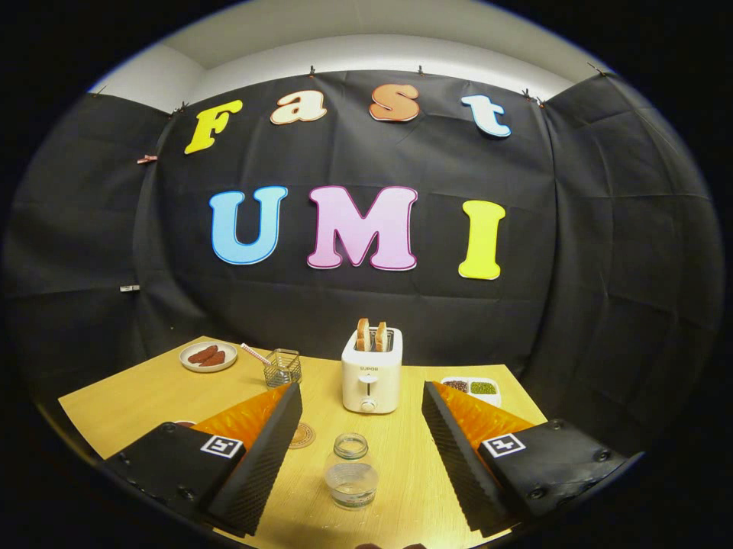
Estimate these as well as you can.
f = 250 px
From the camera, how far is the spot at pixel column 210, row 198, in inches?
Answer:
about 31.4 inches
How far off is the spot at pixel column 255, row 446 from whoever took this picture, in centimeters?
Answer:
about 6.7 centimeters
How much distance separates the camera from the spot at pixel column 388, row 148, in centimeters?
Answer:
about 74.9 centimeters
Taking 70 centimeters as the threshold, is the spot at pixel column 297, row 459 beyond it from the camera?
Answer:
no
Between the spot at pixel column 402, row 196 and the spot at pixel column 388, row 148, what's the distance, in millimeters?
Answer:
about 212 millimeters
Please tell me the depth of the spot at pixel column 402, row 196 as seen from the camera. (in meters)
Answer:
about 0.752 meters
